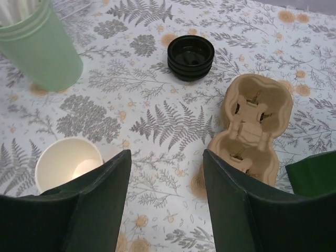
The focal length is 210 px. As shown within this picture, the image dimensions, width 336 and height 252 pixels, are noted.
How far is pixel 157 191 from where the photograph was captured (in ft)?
1.14

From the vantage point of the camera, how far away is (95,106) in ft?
1.31

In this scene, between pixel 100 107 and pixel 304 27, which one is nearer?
pixel 100 107

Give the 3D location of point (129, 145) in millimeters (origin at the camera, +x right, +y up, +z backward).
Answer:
(-70, -31, -374)

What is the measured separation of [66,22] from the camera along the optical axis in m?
0.47

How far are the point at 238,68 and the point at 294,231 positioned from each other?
0.43 metres

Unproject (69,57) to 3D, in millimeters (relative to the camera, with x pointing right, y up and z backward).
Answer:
(-180, 129, -370)

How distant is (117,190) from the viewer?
0.368ft

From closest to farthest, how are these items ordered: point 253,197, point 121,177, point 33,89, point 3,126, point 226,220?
1. point 253,197
2. point 226,220
3. point 121,177
4. point 3,126
5. point 33,89

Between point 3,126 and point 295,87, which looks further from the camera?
point 295,87

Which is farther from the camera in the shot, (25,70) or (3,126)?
(3,126)

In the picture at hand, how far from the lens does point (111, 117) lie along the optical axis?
39.2cm

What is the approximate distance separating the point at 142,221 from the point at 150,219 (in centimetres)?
1.2

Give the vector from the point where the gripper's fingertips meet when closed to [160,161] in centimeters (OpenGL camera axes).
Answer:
(-1.2, -4.0, -21.7)

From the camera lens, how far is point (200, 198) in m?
0.35

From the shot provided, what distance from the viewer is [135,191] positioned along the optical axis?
1.142 ft

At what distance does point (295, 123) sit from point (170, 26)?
1.115ft

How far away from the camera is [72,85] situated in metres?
0.41

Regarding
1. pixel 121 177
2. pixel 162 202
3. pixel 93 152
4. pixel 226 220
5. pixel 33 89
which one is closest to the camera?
pixel 226 220

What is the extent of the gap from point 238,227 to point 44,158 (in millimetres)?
278

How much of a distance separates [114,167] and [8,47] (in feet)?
1.00

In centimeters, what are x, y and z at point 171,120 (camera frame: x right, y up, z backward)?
(0.6, 1.5, -39.3)

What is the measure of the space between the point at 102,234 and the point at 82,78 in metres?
0.39

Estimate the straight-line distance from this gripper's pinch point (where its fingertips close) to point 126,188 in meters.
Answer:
0.04

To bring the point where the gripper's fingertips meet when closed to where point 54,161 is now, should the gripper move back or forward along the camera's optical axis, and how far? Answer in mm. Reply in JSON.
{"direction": "forward", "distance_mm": 143}

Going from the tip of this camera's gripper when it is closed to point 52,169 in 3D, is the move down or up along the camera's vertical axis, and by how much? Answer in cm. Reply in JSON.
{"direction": "down", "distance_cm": 3.9}

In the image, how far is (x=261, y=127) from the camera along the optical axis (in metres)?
0.36
